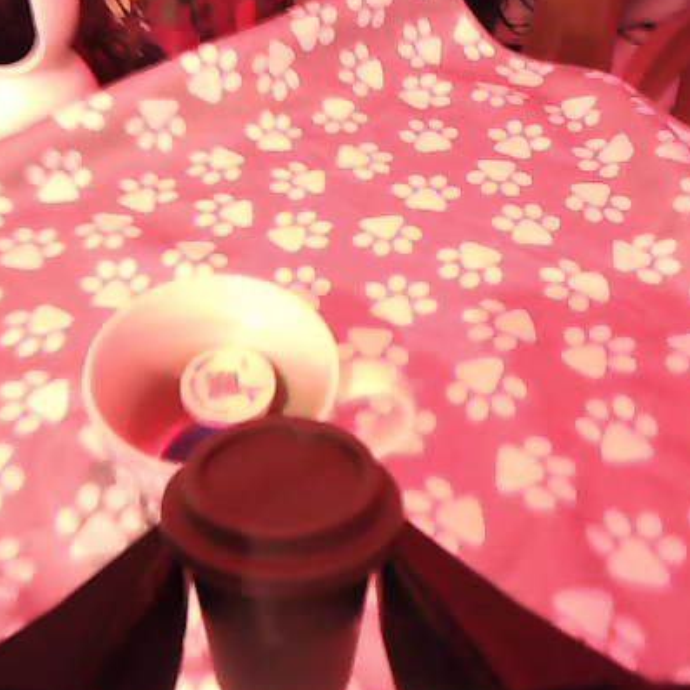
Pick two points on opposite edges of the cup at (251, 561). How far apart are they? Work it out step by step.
Actual span: about 2.9 cm
Edge pixels: (163, 531), (363, 600)
Span in pixels = sqrt((363 - 163)^2 + (600 - 531)^2) = 212 px
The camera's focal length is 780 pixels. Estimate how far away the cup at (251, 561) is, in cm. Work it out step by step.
Depth = focal length * actual span / span in pixels = 780 * 2.9 / 212 = 10.7 cm
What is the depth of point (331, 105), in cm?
47.8
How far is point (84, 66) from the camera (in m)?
0.458
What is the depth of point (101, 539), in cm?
29.8
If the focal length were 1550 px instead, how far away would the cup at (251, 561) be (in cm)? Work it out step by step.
Depth = focal length * actual span / span in pixels = 1550 * 2.9 / 212 = 21.2 cm
